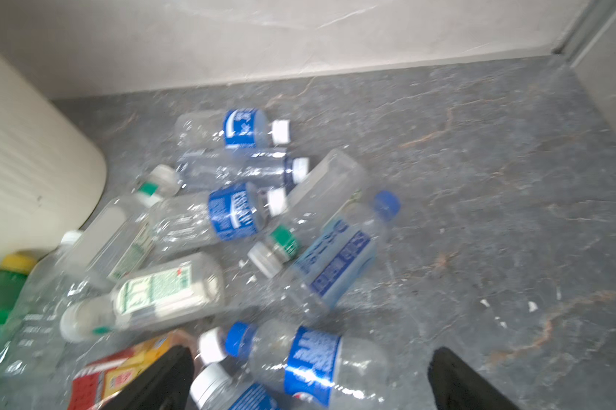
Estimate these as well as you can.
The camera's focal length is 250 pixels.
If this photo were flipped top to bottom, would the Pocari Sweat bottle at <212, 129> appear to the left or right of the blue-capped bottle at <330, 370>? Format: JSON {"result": "left"}
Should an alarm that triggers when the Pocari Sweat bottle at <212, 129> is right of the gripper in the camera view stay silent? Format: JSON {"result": "yes"}
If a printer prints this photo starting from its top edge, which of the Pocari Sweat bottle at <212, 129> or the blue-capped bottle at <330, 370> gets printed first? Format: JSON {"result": "the Pocari Sweat bottle"}
